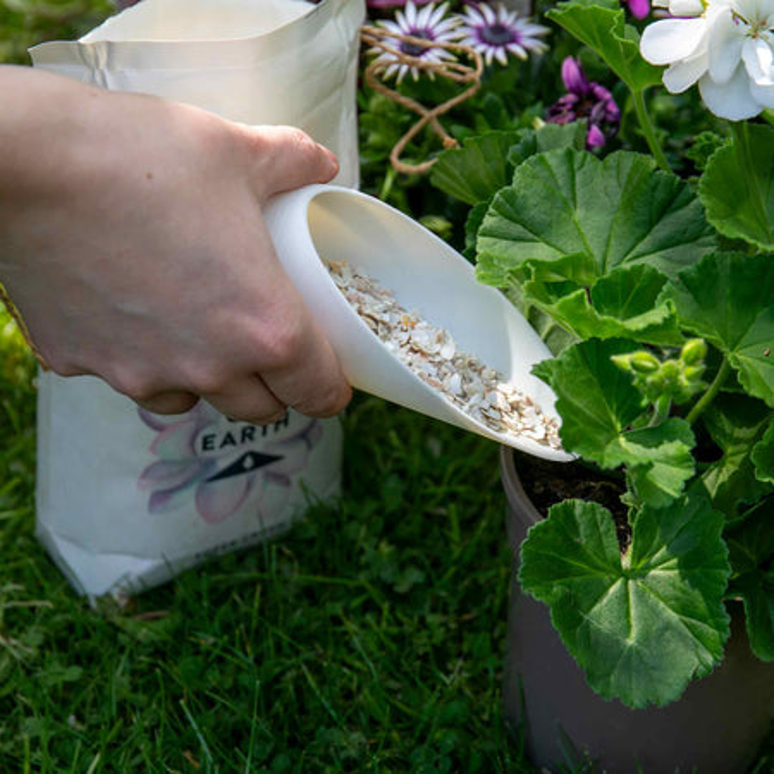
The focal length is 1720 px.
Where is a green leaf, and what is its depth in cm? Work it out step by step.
Pixel: (592, 215)
Edges: (484, 219), (702, 214)
Apparent size = sqrt((702 - 484)^2 + (219 - 214)^2) = 218 px
Actual size: about 9.1 cm
Distance from the camera = focal length * actual size / apparent size = 1720 * 9.1 / 218 = 71.8 cm
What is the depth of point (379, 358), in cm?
70.2
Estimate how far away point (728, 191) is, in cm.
68.5
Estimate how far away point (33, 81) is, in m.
0.66
